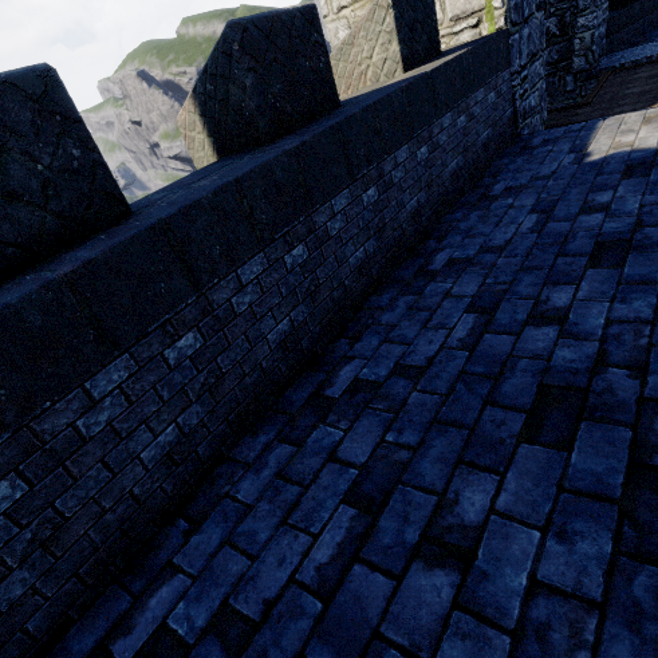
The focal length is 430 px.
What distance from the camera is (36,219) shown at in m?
2.65

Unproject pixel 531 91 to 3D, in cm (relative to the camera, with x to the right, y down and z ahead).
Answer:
(378, -443, 861)

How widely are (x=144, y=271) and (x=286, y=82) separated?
278cm

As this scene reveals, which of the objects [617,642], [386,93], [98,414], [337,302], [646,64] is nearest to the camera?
[617,642]

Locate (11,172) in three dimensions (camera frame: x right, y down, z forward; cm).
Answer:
(-191, -93, 253)

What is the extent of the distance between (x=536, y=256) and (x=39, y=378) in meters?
4.25

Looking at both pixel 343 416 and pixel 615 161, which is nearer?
pixel 343 416

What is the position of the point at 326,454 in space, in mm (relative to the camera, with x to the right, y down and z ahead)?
(-24, 875, 2909)

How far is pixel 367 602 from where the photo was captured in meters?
2.01

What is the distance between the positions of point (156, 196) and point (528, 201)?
14.4 feet

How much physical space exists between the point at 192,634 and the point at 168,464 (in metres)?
1.04

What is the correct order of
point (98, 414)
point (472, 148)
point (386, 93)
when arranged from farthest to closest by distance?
point (472, 148) > point (386, 93) > point (98, 414)

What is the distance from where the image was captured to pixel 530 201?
5.56 meters

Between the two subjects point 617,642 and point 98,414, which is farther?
point 98,414

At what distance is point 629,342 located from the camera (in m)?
3.03

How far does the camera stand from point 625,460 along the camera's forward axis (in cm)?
228

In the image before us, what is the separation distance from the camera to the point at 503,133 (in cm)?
767

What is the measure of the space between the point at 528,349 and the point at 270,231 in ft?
7.05

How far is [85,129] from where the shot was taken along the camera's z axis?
2853 mm

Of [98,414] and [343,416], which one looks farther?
[343,416]

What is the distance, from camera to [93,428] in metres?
2.38

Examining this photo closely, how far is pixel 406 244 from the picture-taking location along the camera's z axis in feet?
17.2

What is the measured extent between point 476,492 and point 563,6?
1588cm
